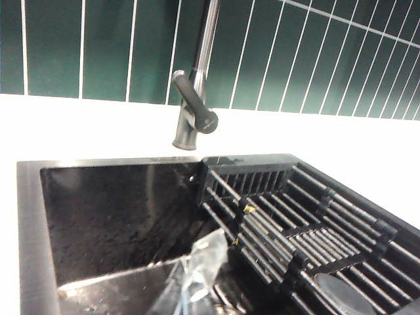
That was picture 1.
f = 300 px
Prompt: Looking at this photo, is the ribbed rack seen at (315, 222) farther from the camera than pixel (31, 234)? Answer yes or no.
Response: Yes

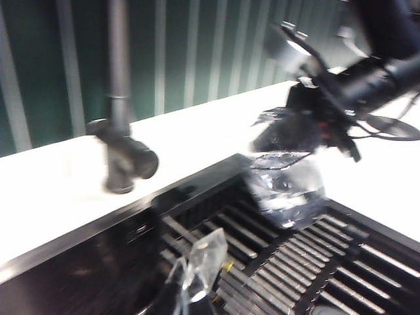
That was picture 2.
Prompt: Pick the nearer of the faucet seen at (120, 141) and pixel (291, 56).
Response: Pixel (291, 56)

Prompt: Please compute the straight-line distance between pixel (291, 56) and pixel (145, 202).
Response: Around 26.9 centimetres

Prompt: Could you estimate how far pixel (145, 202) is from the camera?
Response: Around 42.1 centimetres

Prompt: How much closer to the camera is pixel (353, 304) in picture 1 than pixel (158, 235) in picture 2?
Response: 8.4 centimetres

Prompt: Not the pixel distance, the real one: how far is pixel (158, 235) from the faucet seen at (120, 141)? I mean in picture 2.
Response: Around 15.8 centimetres

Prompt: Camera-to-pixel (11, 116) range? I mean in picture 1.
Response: Around 45.6 centimetres

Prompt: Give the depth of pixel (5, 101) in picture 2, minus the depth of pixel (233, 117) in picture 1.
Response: -30.7 centimetres

